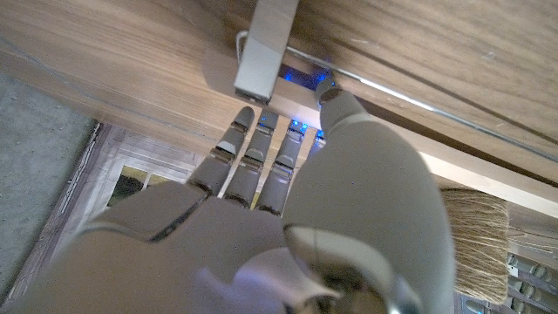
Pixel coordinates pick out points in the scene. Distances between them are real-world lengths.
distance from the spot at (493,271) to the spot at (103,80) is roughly 0.44m
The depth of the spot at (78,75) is 0.19m.
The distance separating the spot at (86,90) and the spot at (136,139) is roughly 0.19m.
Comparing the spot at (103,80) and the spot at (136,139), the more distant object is the spot at (136,139).
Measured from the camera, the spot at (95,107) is 0.27m away.
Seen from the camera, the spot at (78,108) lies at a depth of 0.31m.
